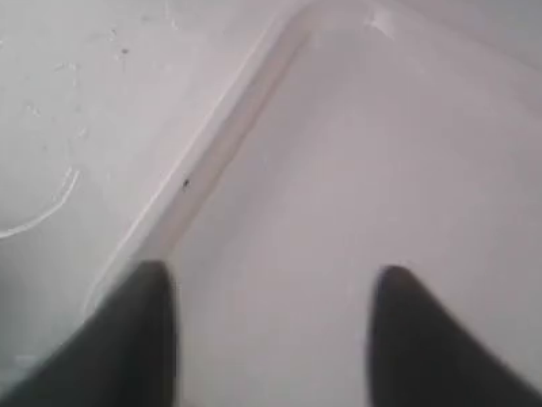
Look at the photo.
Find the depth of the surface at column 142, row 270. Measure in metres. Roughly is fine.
0.24 m
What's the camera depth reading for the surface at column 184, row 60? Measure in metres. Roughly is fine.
0.26 m
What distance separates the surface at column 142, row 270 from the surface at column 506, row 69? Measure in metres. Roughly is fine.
0.15 m
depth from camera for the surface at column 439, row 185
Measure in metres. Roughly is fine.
0.24 m
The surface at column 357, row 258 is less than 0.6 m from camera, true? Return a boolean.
True
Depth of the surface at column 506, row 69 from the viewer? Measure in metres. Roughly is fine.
0.24 m
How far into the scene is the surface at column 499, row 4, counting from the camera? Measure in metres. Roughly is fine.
0.26 m
